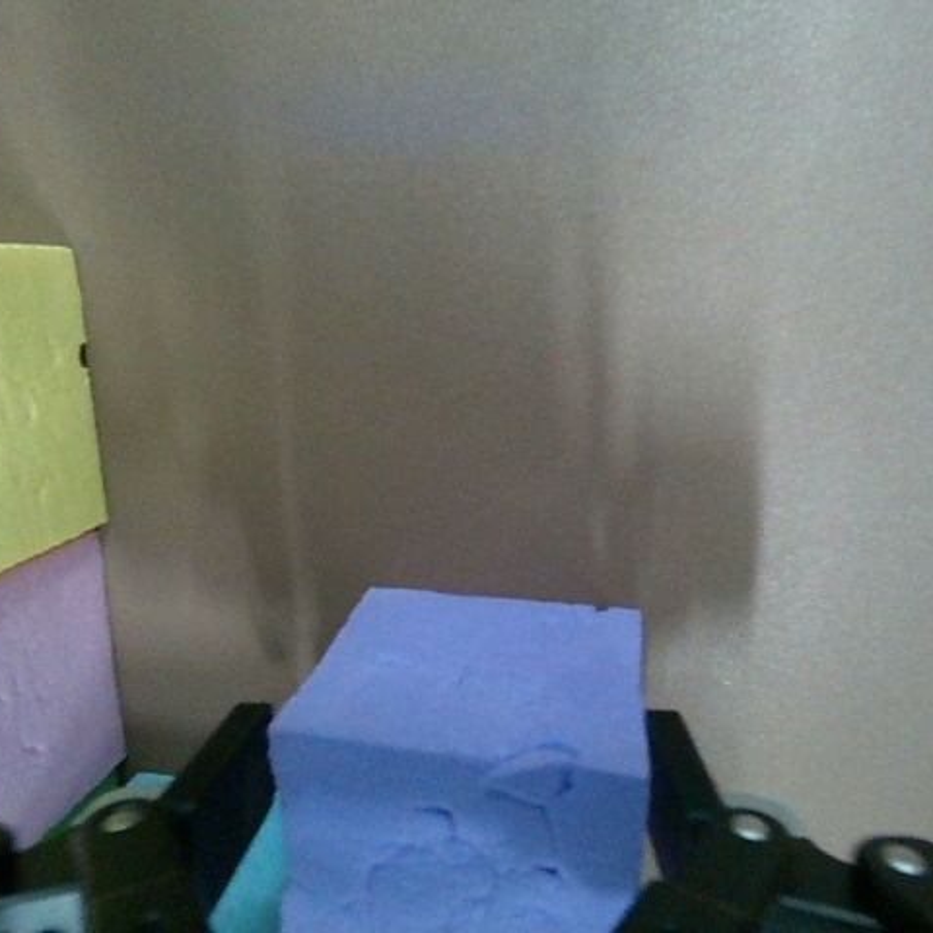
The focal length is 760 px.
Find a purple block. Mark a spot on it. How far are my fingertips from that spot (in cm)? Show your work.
Where the fingertips would meet: at (458, 759), depth: about 16.4 cm
Purple block: at (457, 753), depth: about 11.0 cm
Forward = object depth - fingertip depth = 11.0 - 16.4 = -5.4 cm
Right of the fingertips: about 0.3 cm
Down from the fingertips: about -2.2 cm
Straight-line distance = sqrt(forward^2 + right^2 + down^2) = sqrt((-5.4)^2 + 0.3^2 + (-2.2)^2) = 5.8 cm
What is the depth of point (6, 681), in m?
0.150
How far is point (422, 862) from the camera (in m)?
0.114
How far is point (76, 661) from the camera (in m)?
0.171
